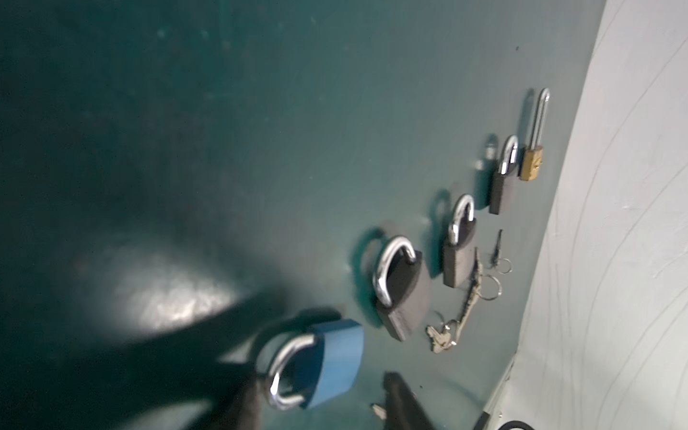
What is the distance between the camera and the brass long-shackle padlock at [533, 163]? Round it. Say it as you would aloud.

Thirty centimetres.

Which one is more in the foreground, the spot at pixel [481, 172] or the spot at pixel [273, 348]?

The spot at pixel [273, 348].

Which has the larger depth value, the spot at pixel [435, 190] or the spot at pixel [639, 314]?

The spot at pixel [639, 314].

